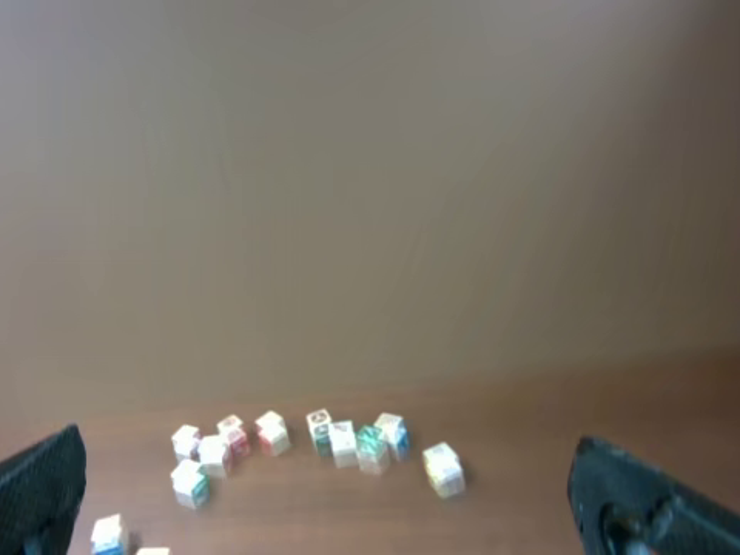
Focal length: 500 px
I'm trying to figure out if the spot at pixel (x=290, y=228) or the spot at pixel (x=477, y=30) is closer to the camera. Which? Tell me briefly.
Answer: It looks like the spot at pixel (x=477, y=30) is nearer.
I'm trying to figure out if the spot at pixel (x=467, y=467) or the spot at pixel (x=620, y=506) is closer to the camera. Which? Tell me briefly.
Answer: It looks like the spot at pixel (x=620, y=506) is nearer.
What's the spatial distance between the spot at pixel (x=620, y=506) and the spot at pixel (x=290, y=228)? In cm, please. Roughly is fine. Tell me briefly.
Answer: Around 62 centimeters.
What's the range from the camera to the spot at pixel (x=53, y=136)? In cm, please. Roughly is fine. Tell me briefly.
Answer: It's 63 centimeters away.
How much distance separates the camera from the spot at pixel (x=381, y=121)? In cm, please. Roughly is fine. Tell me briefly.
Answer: About 62 centimeters from the camera.
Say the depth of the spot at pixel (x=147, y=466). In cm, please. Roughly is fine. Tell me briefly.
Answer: I'd say 68 centimeters.
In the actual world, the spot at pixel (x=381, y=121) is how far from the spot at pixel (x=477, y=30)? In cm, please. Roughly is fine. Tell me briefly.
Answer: About 15 centimeters.
